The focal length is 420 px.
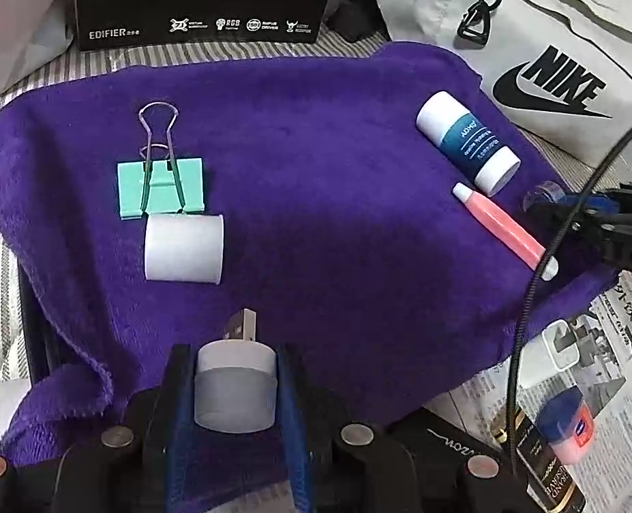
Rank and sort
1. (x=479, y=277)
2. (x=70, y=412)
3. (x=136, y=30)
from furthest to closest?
(x=136, y=30) → (x=479, y=277) → (x=70, y=412)

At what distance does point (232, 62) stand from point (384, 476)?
23.5cm

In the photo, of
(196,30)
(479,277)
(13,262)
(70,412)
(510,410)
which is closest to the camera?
(70,412)

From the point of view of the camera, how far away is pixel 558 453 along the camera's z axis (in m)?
0.175

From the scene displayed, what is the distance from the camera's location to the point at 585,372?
0.225 m

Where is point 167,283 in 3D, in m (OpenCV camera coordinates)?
(-0.064, 0.012, 0.174)

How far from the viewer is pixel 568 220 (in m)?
0.217

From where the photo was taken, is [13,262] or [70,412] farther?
[13,262]

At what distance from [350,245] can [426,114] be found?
0.128 m

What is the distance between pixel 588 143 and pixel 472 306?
29.5cm

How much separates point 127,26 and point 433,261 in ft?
0.900

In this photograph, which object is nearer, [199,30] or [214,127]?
[214,127]

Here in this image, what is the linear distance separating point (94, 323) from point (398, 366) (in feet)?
0.433

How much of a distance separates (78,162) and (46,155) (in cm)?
2.0

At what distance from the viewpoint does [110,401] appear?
5.04 inches

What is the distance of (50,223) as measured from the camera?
148mm

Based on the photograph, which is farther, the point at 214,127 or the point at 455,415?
the point at 214,127

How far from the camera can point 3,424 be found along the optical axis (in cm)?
11.9

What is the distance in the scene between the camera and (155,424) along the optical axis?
74 millimetres

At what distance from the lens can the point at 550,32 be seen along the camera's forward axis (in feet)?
0.959

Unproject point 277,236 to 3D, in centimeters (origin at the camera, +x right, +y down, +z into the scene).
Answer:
(-1.9, -1.0, 20.6)

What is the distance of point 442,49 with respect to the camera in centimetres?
31.3

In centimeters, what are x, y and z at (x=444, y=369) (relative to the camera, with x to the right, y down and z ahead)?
(6.3, 5.3, 19.0)
